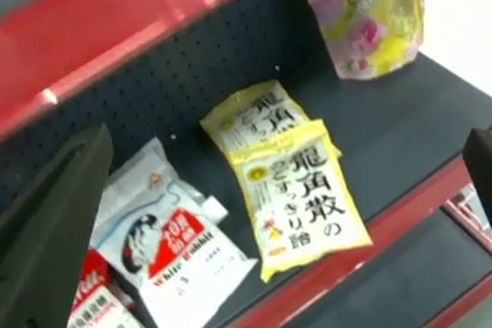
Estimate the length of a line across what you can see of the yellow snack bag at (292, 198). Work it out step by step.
True size ≈ 12.0 cm
Edges: (250, 214), (343, 181)
Size in pixels = √((343 − 250)² + (214 − 181)²) = 99 px
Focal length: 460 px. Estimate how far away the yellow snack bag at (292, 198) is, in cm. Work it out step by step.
Depth = focal length × true size / size in pixels = 460 × 12.0 / 99 = 55.8 cm
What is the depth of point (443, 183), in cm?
57.5
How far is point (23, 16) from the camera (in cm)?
19.9
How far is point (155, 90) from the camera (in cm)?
62.3
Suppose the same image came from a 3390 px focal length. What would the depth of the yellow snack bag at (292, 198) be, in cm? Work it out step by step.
Depth = focal length × true size / size in pixels = 3390 × 12.0 / 99 = 410.9 cm
